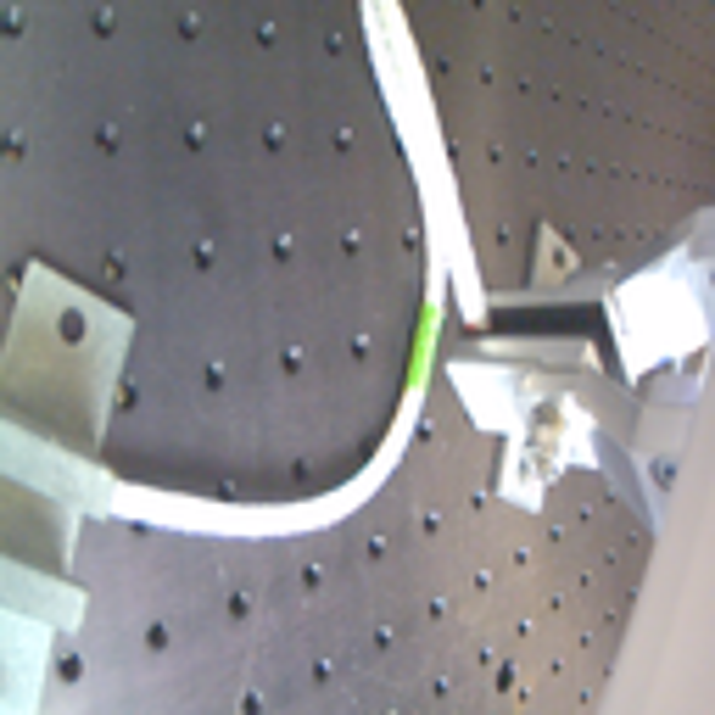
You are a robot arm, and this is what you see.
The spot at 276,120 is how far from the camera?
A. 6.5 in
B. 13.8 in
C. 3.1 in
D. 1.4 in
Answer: A
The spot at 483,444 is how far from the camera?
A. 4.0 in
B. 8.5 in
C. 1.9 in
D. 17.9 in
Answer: B
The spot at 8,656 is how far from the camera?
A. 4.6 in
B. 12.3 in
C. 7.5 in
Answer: A
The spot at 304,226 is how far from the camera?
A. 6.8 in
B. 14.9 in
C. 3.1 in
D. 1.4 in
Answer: A
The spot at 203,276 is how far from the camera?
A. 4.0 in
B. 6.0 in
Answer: B
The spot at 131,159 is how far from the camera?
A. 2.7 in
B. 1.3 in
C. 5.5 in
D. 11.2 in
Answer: C
